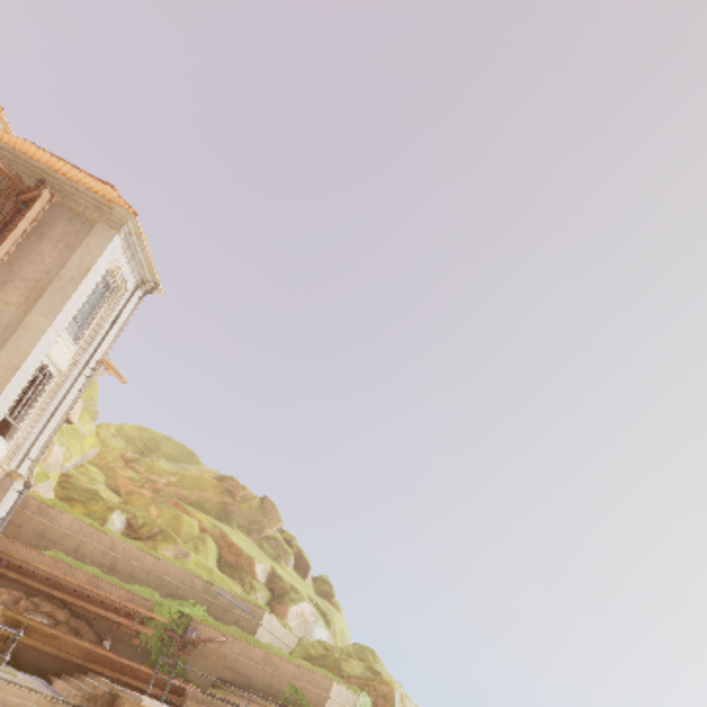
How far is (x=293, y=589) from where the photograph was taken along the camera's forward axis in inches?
1259

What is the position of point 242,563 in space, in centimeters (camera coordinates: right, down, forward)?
(-576, 1090, 3098)

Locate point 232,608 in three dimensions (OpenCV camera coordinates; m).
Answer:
(-4.69, 9.88, 23.05)

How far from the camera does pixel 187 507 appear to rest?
32031mm

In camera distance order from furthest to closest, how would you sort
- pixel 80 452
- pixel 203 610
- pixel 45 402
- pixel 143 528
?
pixel 80 452, pixel 143 528, pixel 203 610, pixel 45 402

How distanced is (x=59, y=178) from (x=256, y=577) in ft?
67.5

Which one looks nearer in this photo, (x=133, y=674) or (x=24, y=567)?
(x=133, y=674)

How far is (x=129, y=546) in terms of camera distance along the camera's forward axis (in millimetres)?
21901

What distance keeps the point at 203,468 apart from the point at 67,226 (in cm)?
2202

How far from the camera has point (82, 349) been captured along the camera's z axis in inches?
812

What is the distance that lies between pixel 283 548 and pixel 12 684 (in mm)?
23561

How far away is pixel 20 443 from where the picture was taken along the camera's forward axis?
1870 centimetres

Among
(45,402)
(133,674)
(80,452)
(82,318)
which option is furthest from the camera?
(80,452)

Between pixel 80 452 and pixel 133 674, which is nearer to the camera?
pixel 133 674

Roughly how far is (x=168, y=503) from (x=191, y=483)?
3.42 meters

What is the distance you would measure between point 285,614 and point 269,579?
259 centimetres

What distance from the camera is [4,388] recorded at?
1707 centimetres

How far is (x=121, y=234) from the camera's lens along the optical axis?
67.4 feet

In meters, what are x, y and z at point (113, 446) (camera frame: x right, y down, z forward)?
(-13.55, 5.40, 34.42)

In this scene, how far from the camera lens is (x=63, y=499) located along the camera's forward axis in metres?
25.2

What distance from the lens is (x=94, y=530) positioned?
21.5m

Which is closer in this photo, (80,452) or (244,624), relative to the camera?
(244,624)

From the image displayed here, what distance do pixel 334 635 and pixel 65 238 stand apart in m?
24.6
